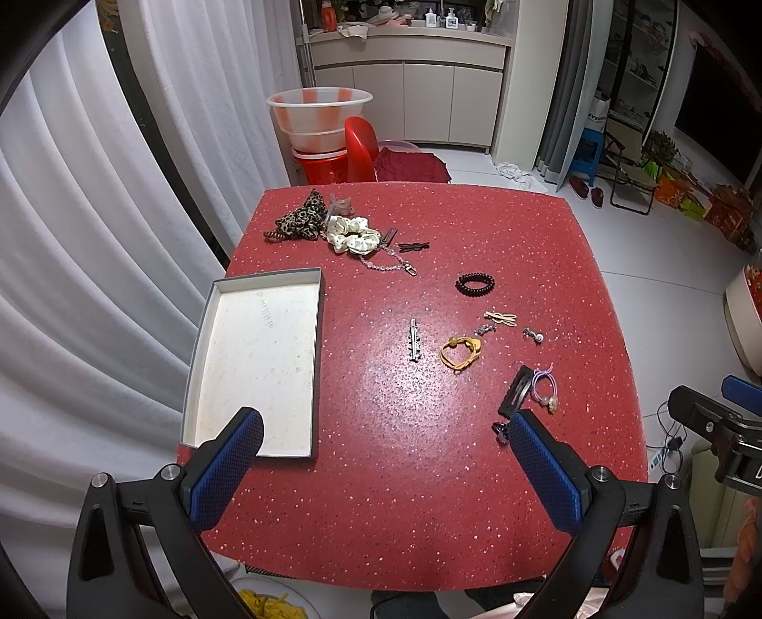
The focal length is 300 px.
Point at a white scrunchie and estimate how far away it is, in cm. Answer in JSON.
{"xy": [347, 235], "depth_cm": 51.9}
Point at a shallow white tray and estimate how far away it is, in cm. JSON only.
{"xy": [257, 344], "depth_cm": 42.9}
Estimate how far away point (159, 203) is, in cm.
44.3
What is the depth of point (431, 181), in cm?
100.8
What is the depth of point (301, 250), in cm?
52.5
